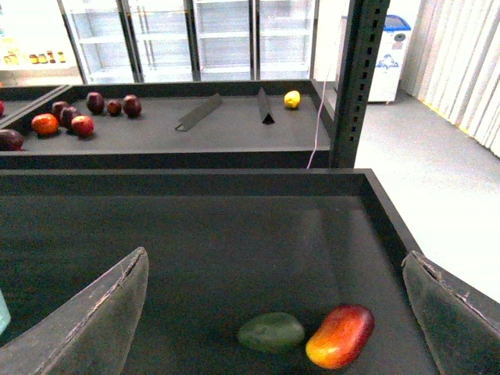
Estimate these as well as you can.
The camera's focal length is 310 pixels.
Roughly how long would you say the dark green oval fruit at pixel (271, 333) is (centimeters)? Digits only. 10.1
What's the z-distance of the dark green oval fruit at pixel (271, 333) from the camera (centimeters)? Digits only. 45.3
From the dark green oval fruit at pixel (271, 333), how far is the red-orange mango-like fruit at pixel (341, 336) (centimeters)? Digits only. 9.9
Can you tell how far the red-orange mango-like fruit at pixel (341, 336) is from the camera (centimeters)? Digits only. 44.2
